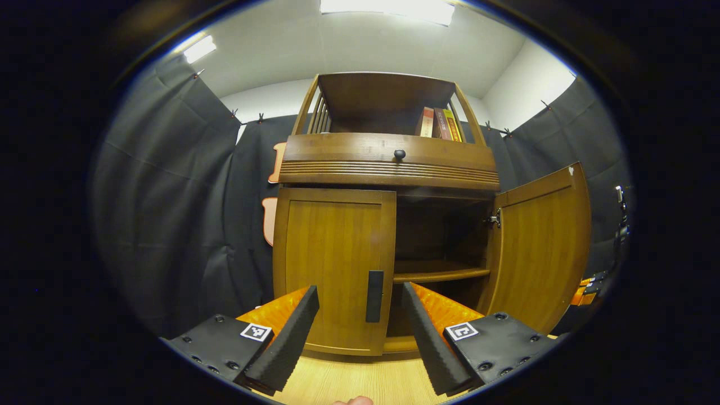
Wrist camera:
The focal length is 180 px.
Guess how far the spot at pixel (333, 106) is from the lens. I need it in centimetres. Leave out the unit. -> 79.7
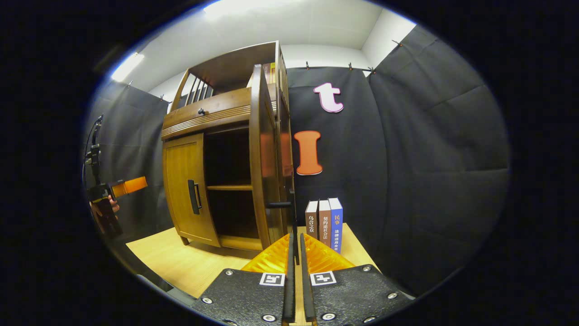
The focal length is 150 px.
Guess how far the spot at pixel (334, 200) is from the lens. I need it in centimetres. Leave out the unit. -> 58.6
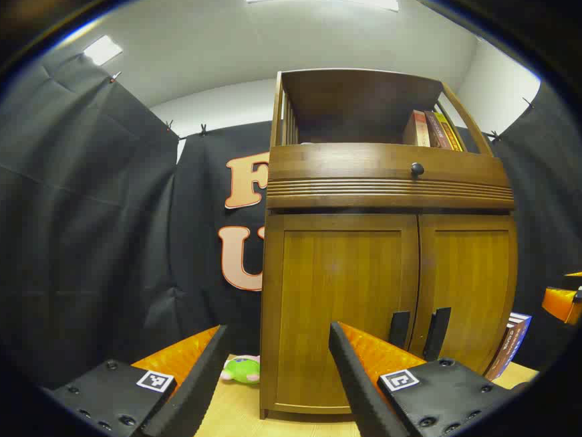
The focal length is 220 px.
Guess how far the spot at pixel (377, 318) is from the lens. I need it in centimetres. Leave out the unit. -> 31.9
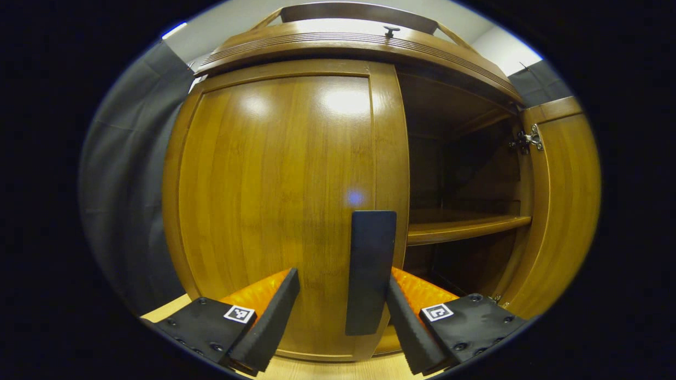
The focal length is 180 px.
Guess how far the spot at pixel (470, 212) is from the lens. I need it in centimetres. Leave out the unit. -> 34.2
